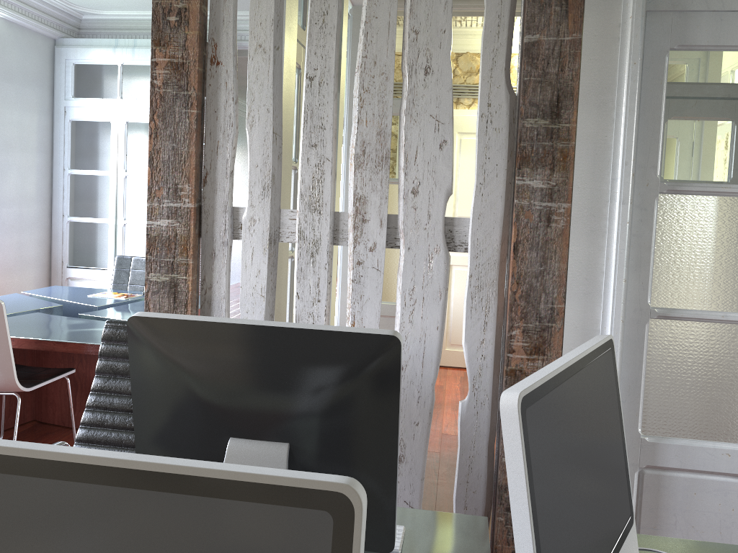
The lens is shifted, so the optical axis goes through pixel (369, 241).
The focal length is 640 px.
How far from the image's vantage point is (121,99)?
5.68m

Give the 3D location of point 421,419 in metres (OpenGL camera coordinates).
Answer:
(0.18, -0.62, -2.22)

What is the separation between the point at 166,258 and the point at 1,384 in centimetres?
139

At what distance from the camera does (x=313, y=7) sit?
7.20 feet

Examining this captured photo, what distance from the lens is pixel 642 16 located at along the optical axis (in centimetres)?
199

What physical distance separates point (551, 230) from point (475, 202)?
0.27 m

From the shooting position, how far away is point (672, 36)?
2.04m

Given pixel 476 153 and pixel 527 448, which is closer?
pixel 527 448

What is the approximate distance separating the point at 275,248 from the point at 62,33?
463 centimetres

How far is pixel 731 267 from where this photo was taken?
206 centimetres

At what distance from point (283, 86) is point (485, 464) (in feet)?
5.23

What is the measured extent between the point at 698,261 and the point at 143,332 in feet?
5.77

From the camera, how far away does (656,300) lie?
2100 mm

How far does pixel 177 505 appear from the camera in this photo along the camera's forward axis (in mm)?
491

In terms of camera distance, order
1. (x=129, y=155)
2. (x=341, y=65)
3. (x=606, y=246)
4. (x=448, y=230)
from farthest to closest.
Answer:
(x=129, y=155)
(x=341, y=65)
(x=448, y=230)
(x=606, y=246)

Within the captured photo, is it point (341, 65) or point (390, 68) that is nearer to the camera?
point (390, 68)

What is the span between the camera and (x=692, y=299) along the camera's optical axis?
2084 mm

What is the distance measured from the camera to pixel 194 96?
2229 millimetres

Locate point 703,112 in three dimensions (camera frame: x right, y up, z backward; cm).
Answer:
(107, 41, -205)

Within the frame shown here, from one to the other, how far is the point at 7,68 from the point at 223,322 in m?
5.14

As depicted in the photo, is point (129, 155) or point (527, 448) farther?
point (129, 155)

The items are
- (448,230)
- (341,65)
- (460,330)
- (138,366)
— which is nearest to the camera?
(138,366)

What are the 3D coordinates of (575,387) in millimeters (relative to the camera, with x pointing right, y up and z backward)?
(295, -209, -912)
